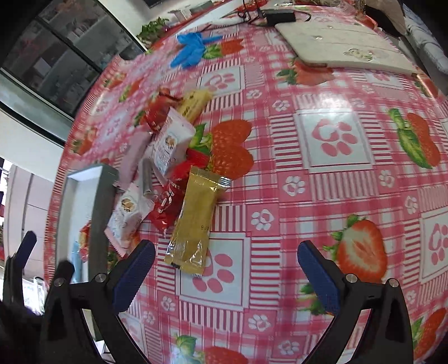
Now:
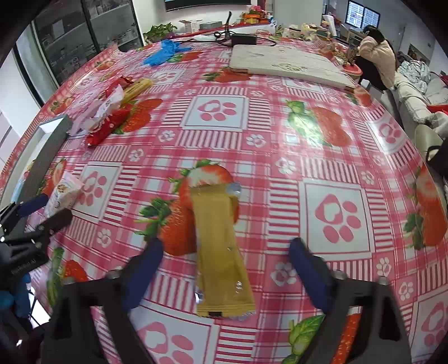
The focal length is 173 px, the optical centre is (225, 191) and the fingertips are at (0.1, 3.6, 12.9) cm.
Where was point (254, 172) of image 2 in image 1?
[393, 219]
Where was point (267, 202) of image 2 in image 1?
[403, 247]
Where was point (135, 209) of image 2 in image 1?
[294, 289]
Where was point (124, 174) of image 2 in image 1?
[258, 249]
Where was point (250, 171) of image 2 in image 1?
[390, 219]
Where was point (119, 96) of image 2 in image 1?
[184, 128]
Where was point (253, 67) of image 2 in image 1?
[330, 60]
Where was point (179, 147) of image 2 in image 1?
[320, 202]
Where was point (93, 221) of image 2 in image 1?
[235, 309]
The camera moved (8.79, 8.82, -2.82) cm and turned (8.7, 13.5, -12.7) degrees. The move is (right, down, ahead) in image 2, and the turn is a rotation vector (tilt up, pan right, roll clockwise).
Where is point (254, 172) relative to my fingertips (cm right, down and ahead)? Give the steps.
Same point in image 1: (393, 219)
Lens distortion: too large to triangulate
Depth ≈ 14.9 cm
Right of the camera = (x − centre x) × depth / focal length = (254 − 225) × 14.9 / 173 = 2.5 cm
Down from the camera = (y − centre y) × depth / focal length = (172 − 191) × 14.9 / 173 = -1.6 cm
Offset = (right, down, depth) − fingertips = (2.5, -1.6, 14.9) − (0.1, 3.6, 12.9) = (2.4, -5.2, 2.0) cm
If I closed now, would that point be between the fingertips? no
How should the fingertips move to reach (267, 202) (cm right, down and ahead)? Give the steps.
Same point in image 1: (403, 247)
Lens distortion: too large to triangulate
Depth ≈ 13.6 cm
Right of the camera = (x − centre x) × depth / focal length = (267 − 225) × 13.6 / 173 = 3.3 cm
Down from the camera = (y − centre y) × depth / focal length = (202 − 191) × 13.6 / 173 = 0.9 cm
Offset = (right, down, depth) − fingertips = (3.3, 0.9, 13.6) − (0.1, 3.6, 12.9) = (3.2, -2.7, 0.7) cm
If I closed now, would that point be between the fingertips? no
